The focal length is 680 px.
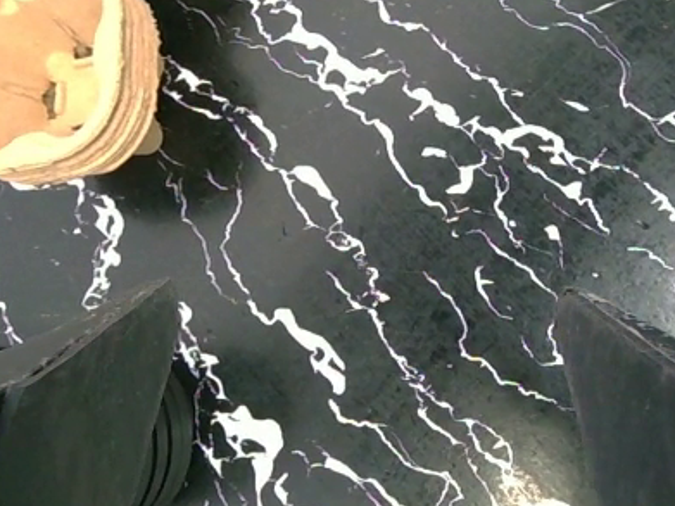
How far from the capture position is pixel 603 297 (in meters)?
0.286

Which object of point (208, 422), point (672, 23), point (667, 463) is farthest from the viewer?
point (208, 422)

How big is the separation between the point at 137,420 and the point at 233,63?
10.90 inches

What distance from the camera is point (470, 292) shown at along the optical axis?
30.7cm

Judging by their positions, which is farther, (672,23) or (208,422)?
(208,422)

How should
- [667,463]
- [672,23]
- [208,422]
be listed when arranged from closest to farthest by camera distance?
[667,463] → [672,23] → [208,422]

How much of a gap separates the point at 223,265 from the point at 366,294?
81 millimetres

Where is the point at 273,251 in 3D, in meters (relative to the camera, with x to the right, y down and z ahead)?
(-0.032, -0.001, 0.347)

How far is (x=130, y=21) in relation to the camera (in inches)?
12.74

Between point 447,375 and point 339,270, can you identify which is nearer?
point 447,375

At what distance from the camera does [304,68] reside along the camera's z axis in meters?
0.355

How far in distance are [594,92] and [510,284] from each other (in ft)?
0.314

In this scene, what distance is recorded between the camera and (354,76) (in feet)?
1.127

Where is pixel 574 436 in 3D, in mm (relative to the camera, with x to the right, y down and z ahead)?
(100, 77, 283)

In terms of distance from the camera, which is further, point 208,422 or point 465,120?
point 208,422

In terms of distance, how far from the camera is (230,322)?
350 millimetres

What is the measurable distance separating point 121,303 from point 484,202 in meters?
0.212

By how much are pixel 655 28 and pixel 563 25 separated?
41mm

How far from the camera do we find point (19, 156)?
12.71 inches

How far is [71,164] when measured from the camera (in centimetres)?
32.5

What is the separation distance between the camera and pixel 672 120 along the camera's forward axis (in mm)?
284

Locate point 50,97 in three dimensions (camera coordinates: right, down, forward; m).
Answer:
(-0.158, -0.086, 0.376)

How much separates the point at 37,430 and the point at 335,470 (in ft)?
0.794
